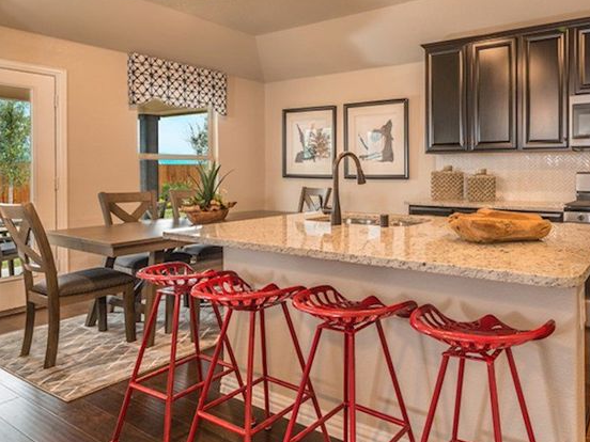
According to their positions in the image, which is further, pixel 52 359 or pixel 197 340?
pixel 52 359

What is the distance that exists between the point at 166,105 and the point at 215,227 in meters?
3.26

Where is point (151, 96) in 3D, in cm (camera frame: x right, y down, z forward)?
(-139, -124, 497)

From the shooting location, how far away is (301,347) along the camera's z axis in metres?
2.26

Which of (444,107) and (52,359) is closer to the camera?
(52,359)

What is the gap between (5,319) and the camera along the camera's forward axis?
423 centimetres

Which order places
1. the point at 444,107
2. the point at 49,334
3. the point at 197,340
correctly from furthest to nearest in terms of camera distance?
the point at 444,107 > the point at 49,334 > the point at 197,340

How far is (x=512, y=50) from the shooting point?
367cm

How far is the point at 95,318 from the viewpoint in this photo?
3.92 metres

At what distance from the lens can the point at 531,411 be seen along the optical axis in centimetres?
154

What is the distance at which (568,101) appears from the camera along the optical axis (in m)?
3.43

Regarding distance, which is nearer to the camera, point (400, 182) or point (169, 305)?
point (169, 305)

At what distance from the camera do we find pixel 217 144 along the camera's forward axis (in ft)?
19.0

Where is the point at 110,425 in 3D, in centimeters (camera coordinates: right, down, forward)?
(-83, 94, 240)

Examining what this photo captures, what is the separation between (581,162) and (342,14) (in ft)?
8.40

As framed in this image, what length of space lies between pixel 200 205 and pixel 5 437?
1.63 metres

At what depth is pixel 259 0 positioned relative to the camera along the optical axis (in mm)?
4229

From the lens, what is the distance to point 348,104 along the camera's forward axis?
5.36 m

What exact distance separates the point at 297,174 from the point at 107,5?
2.66m

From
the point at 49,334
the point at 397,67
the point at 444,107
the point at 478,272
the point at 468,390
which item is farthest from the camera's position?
the point at 397,67

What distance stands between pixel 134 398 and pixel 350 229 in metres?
1.44

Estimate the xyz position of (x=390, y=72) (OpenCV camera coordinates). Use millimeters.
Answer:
(1031, -1596, 4965)

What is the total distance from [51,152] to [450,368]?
3938 mm
